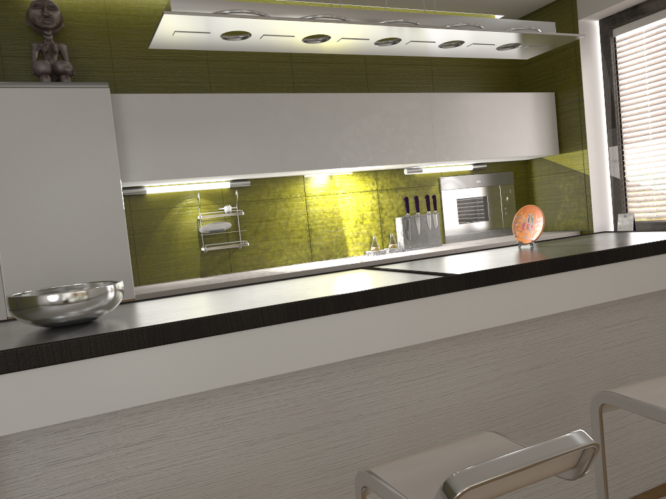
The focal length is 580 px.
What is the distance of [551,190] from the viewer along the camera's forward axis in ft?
13.7

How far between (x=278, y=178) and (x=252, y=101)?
56 centimetres

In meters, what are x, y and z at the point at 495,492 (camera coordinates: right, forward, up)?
(0.34, 1.19, -0.50)

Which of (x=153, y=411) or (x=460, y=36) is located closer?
(x=153, y=411)

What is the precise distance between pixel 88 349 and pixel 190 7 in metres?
1.07

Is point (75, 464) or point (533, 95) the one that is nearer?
point (75, 464)

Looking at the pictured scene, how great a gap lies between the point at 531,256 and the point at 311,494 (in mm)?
1186

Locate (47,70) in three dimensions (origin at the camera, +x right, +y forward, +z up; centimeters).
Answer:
(-136, 273, 85)

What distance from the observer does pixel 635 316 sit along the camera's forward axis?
2.54m

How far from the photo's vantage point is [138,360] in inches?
57.3

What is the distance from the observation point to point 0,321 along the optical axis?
188 cm

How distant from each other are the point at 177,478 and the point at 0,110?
1793 mm

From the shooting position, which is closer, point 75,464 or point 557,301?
point 75,464

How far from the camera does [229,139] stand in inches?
120

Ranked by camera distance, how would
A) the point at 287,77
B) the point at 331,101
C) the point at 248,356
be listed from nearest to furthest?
1. the point at 248,356
2. the point at 331,101
3. the point at 287,77

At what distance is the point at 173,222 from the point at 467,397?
193 centimetres

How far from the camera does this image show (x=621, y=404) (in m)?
1.73

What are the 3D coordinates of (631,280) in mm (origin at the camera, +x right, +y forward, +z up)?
(1149, 2222, -119)

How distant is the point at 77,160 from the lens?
262 centimetres

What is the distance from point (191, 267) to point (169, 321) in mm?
1809

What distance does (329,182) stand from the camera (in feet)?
12.0

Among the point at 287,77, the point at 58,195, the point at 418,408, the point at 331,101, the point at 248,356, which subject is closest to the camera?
the point at 248,356

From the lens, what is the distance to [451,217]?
4.06 metres
